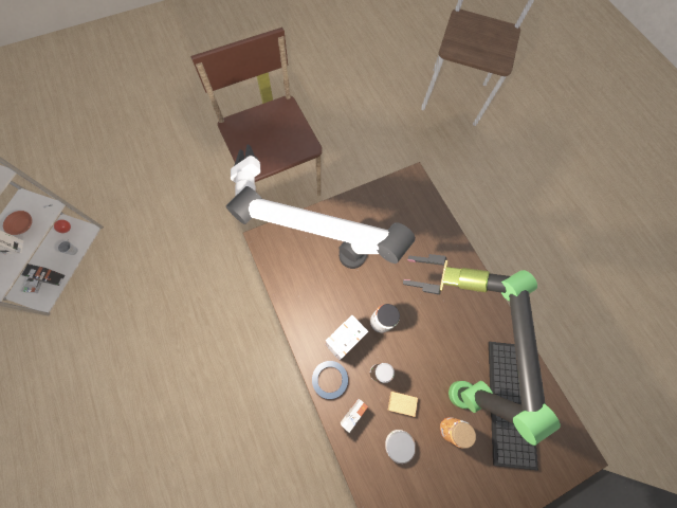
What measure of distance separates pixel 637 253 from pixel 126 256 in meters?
3.126

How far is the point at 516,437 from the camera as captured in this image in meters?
1.052

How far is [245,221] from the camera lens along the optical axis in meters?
0.965

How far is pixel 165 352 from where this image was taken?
1.889m

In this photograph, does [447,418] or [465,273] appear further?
[447,418]

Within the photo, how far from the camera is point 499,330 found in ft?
3.841

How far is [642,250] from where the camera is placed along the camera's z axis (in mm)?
2213

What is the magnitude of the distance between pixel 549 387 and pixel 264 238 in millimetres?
1057

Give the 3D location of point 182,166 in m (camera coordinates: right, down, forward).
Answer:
(-1.007, -0.563, 2.262)

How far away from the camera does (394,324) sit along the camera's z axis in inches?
40.34

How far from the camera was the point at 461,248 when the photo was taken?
126.2 centimetres

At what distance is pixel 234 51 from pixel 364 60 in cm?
139.0

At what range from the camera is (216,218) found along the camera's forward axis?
2.155 meters

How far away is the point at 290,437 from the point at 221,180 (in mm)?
1561

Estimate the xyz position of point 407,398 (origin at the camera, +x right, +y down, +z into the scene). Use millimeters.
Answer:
(211, 440, 1068)

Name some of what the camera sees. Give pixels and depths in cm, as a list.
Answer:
- jar (458, 432): 96.1 cm
- box (402, 403): 106.2 cm
- can (400, 447): 101.3 cm

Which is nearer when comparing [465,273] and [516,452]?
[465,273]

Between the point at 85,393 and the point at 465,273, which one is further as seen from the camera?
the point at 85,393
